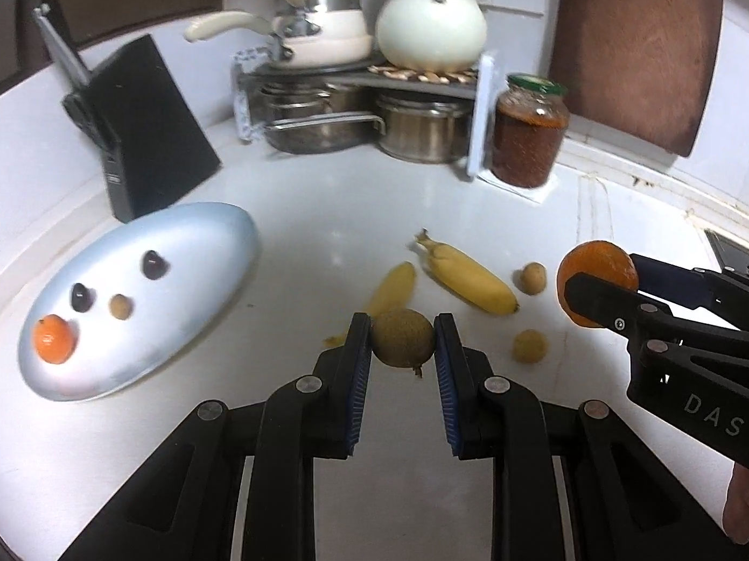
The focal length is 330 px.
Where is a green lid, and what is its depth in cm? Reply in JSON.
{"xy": [533, 83], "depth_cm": 34.9}
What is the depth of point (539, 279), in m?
0.268
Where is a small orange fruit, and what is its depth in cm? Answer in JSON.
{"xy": [604, 260], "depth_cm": 14.0}
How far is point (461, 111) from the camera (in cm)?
42.0
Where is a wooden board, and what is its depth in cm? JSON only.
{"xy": [641, 8], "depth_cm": 29.3}
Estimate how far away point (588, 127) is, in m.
0.468
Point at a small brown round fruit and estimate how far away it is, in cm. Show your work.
Position in the image: (401, 335)
Edges: (392, 366), (412, 310)
Apparent size = √((412 - 392)² + (366 - 310)²) = 59 px
Actual size ≈ 2.1 cm
Depth = focal length · actual size / apparent size = 330 · 2.1 / 59 = 11.7 cm
